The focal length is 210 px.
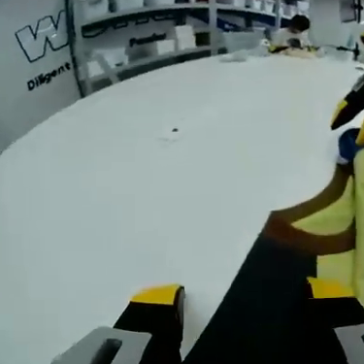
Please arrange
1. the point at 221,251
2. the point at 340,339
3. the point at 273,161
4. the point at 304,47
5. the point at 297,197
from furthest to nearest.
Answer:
the point at 304,47 > the point at 273,161 > the point at 297,197 > the point at 221,251 > the point at 340,339

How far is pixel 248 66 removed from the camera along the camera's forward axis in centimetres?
65.4

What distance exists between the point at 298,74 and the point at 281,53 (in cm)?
62.6

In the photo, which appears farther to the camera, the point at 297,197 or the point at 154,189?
the point at 154,189

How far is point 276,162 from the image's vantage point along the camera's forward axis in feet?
0.708

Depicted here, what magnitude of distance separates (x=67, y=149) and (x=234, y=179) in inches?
12.84

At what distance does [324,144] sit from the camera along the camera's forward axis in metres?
0.228

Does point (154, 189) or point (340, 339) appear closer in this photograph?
point (340, 339)

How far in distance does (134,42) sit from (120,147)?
2.498 m

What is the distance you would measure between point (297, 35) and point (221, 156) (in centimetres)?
244.7

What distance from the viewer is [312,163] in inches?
8.01

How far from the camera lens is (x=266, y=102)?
35.7 cm

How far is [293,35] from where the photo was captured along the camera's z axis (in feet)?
5.409

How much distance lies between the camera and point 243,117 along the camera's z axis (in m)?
0.312

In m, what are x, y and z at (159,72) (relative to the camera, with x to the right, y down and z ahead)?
(-0.114, -0.441, 0.759)

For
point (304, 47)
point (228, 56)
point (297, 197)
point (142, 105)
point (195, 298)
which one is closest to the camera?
point (195, 298)

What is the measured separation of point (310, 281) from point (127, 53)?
2.715 metres

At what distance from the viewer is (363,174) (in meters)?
0.133

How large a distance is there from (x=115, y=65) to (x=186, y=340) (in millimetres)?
2204

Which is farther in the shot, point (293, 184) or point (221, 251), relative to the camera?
point (293, 184)

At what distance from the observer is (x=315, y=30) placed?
120.09 inches

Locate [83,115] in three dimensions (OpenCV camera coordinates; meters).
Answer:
(-0.283, -0.181, 0.509)

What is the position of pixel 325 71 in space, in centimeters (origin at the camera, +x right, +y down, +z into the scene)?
(54.2, -46.6, 59.4)
